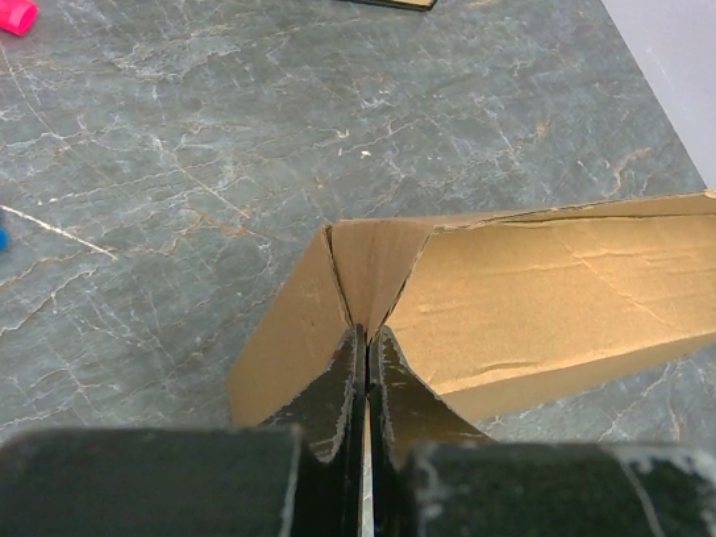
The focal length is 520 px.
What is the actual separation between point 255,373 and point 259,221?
0.145m

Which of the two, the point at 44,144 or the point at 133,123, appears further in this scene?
the point at 133,123

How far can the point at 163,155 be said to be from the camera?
0.351 meters

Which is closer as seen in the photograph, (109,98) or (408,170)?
(109,98)

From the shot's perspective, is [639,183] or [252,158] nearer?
[252,158]

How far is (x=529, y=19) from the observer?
24.72 inches

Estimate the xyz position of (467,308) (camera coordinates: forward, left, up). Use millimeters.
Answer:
(176, -38, -14)

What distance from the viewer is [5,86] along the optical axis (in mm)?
325

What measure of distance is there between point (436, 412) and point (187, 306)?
261 mm

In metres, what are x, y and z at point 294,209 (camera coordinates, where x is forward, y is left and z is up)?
(0.378, 0.046, 0.043)

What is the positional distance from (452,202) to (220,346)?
23.7 cm

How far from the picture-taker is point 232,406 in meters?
0.298

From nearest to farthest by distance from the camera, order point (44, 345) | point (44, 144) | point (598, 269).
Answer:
point (598, 269) → point (44, 345) → point (44, 144)

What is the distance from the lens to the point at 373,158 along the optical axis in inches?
16.92

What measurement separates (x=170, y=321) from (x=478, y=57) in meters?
0.426

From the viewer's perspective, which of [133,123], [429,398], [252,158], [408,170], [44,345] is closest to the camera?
[429,398]

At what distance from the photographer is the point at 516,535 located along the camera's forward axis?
2.9 cm

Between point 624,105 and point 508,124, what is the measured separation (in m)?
0.227

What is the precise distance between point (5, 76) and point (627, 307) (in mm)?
376

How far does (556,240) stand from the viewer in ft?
0.672

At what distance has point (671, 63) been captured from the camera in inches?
27.43

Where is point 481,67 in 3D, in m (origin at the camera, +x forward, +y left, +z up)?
(0.544, -0.131, 0.213)

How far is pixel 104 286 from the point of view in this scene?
303mm
